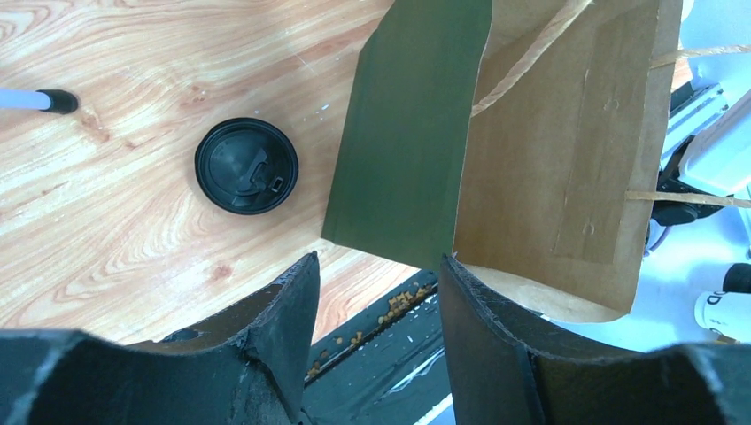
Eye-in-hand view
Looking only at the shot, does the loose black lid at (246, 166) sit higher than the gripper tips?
Yes.
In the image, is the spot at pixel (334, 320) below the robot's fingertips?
Yes.
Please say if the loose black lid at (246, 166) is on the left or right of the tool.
Confirmed: left.
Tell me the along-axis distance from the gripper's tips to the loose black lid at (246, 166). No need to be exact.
19 centimetres in the pointing direction.
